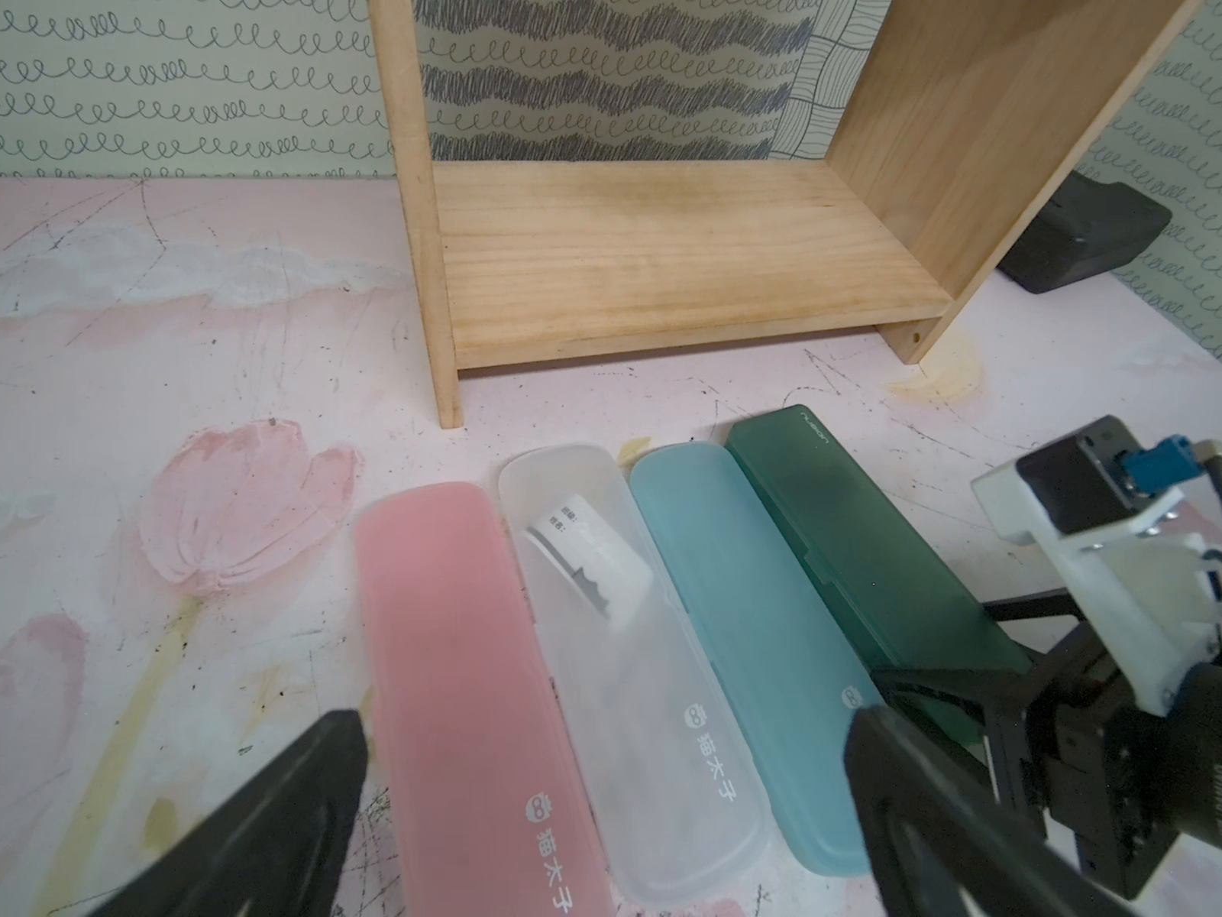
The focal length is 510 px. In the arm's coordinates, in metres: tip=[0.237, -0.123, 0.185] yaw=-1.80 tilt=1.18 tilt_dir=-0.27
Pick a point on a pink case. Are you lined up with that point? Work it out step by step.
Pink case: at (490, 810)
Spot straight below the gripper: (564, 833)
Error right in the picture ≈ -0.030 m
Error up in the picture ≈ 0.007 m
Picture right, in the arm's axes = (cos(yaw), sin(yaw)) = (cos(-1.80), sin(-1.80)) = (-0.227, -0.974)
Picture up, in the arm's axes = (-sin(yaw), cos(yaw)) = (0.974, -0.227)
Move = error right × picture right + error up × picture up = -0.030 × (-0.227, -0.974) + 0.007 × (0.974, -0.227) = (0.014, 0.028) m
New position = tip + move = (0.237, -0.123) + (0.014, 0.028) = (0.251, -0.095) m
Distance to move = √(0.014² + 0.028²) = 0.031 m
Lined up (within 0.02 m)? 0.031 ≥ 0.02, so no
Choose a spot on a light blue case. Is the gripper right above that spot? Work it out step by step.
Light blue case: at (786, 663)
Spot straight below the gripper: (564, 833)
Error right in the picture ≈ 0.110 m
Error up in the picture ≈ 0.067 m
Picture right, in the arm's axes = (cos(yaw), sin(yaw)) = (cos(-1.80), sin(-1.80)) = (-0.227, -0.974)
Picture up, in the arm's axes = (-sin(yaw), cos(yaw)) = (0.974, -0.227)
Move = error right × picture right + error up × picture up = 0.110 × (-0.227, -0.974) + 0.067 × (0.974, -0.227) = (0.040, -0.122) m
New position = tip + move = (0.237, -0.123) + (0.040, -0.122) = (0.277, -0.245) m
Distance to move = √(0.040² + (-0.122)²) = 0.128 m
Lined up (within 0.02 m)? 0.128 ≥ 0.02, so no
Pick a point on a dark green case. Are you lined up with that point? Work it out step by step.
Dark green case: at (913, 622)
Spot straight below the gripper: (564, 833)
Error right in the picture ≈ 0.182 m
Error up in the picture ≈ 0.088 m
Picture right, in the arm's axes = (cos(yaw), sin(yaw)) = (cos(-1.80), sin(-1.80)) = (-0.227, -0.974)
Picture up, in the arm's axes = (-sin(yaw), cos(yaw)) = (0.974, -0.227)
Move = error right × picture right + error up × picture up = 0.182 × (-0.227, -0.974) + 0.088 × (0.974, -0.227) = (0.044, -0.197) m
New position = tip + move = (0.237, -0.123) + (0.044, -0.197) = (0.281, -0.320) m
Distance to move = √(0.044² + (-0.197)²) = 0.202 m
Lined up (within 0.02 m)? 0.202 ≥ 0.02, so no
